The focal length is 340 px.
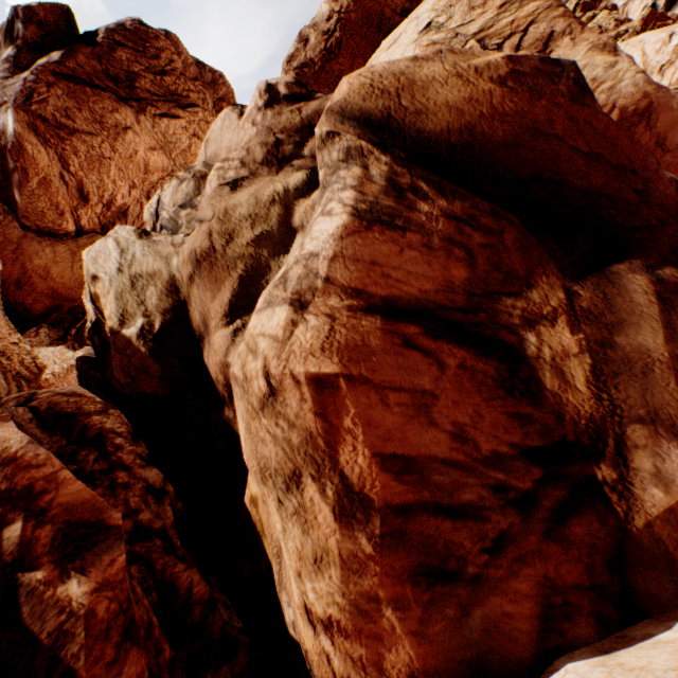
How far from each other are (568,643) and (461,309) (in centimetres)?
390

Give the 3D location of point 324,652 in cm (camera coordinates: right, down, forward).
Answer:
(-15, 324, 351)

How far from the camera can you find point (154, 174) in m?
24.4

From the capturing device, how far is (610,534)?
13.2ft

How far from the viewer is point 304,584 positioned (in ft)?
11.5

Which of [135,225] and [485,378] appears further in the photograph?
[135,225]

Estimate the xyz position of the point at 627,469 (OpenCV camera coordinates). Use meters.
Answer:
(3.54, 1.60, 4.16)

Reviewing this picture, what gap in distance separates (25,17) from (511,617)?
37139 mm

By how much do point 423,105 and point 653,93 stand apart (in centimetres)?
3021

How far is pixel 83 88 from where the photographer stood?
21516 mm

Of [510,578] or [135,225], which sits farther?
[135,225]

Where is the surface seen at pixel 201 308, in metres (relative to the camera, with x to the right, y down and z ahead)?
(-2.78, -0.61, 6.88)

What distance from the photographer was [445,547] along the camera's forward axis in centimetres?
349

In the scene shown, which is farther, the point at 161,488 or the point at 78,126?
the point at 78,126

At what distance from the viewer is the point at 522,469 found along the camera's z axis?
13.1ft

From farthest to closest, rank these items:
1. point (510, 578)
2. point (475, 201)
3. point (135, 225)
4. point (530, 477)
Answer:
point (135, 225)
point (475, 201)
point (530, 477)
point (510, 578)

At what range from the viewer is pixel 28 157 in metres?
19.2

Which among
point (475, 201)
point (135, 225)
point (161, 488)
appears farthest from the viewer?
point (135, 225)

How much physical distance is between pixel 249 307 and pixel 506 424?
4535 mm

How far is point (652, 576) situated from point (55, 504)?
22.7 feet

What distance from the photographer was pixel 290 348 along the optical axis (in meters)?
3.59

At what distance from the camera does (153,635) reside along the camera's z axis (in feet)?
13.0

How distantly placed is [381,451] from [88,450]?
5443 mm
